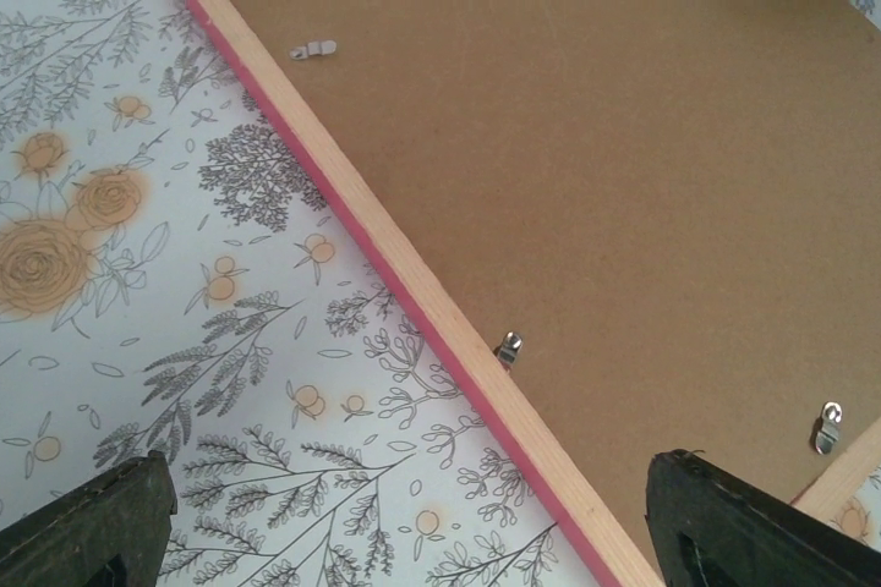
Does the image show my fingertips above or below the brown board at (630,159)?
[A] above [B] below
B
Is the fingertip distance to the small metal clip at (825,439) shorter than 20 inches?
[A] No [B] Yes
B
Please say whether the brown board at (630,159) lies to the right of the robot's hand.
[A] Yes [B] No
A
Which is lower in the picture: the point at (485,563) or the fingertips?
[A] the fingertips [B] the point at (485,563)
B
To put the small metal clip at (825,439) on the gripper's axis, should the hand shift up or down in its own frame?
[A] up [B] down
B
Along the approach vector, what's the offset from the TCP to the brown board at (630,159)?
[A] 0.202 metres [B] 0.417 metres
A
